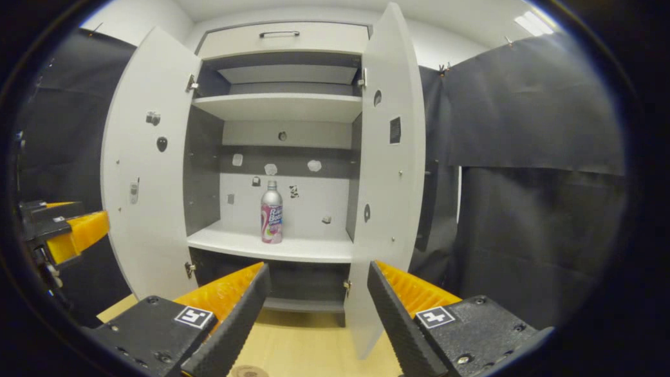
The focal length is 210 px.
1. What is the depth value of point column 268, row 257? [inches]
18.9 inches
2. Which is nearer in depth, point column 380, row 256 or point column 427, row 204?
point column 427, row 204
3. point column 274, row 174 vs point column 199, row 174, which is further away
point column 274, row 174
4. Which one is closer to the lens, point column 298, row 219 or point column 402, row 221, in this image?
point column 402, row 221
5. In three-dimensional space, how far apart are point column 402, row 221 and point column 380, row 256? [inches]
3.9 inches
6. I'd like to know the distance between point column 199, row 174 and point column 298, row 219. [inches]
15.9 inches
